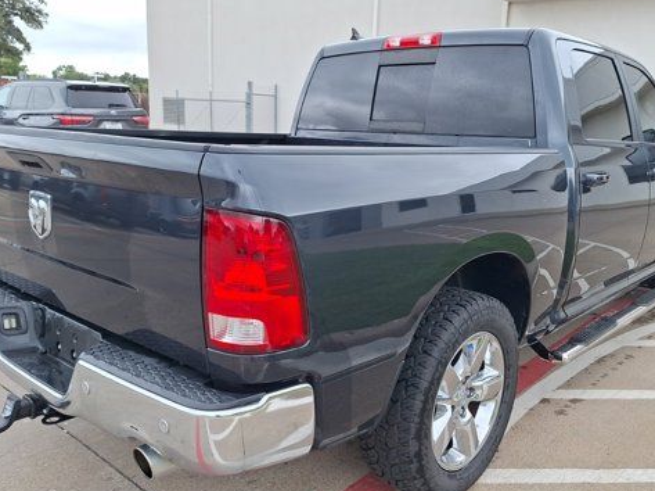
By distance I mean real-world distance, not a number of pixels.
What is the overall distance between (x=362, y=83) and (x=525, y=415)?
82.5 inches

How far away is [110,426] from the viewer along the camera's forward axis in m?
2.08

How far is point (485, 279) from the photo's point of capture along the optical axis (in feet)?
9.65

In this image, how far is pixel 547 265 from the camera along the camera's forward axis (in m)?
2.97

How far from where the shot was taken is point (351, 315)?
79.2 inches

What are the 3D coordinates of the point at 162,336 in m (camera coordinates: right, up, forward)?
(-0.52, -0.29, 2.08)

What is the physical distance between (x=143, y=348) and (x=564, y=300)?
2138 millimetres

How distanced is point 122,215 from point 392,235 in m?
0.87

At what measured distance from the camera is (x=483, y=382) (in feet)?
8.87

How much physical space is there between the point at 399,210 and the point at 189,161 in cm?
71

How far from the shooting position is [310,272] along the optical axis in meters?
1.88

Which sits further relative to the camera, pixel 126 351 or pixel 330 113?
pixel 330 113

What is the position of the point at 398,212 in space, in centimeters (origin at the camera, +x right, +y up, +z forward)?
(24, 11, 215)

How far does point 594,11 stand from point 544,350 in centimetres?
1465

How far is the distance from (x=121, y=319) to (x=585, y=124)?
2.46 meters

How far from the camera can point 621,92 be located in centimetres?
381

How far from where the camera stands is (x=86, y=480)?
9.38ft

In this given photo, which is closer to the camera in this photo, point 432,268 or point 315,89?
point 432,268

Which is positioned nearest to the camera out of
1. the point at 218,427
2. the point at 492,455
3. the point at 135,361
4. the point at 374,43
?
the point at 218,427

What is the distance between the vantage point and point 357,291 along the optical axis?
79.6 inches

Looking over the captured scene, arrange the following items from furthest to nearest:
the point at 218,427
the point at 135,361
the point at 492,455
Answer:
the point at 492,455 → the point at 135,361 → the point at 218,427

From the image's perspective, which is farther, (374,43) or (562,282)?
(374,43)

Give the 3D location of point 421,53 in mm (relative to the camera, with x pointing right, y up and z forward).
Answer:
(513, 1041, 3518)
